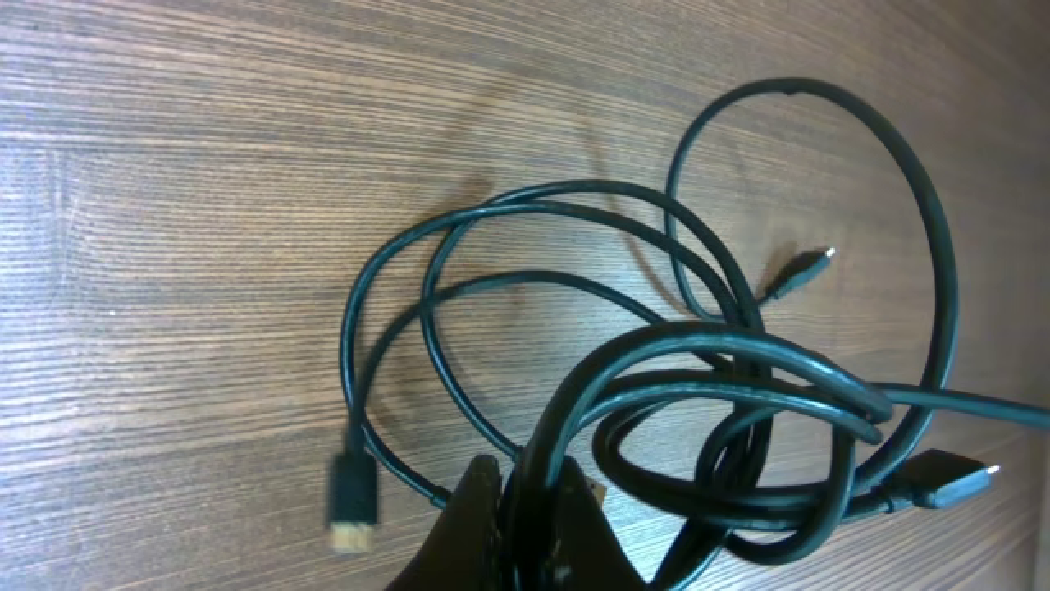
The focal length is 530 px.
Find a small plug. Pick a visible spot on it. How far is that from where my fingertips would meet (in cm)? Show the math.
Where the fingertips would meet: pixel (521, 485), depth ≈ 9.5 cm
Small plug: pixel (355, 473), depth ≈ 22.1 cm
Ahead = object depth − fingertip depth = 22.1 − 9.5 = 12.6 cm
Right of the fingertips ≈ -7.0 cm
Down from the fingertips ≈ 4.0 cm
Total distance = √(ahead² + right² + down²) = √(12.6² + (-7.0)² + 4.0²) = 15.0 cm
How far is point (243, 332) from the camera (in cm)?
19.7
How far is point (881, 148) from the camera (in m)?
0.407
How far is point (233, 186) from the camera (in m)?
0.191
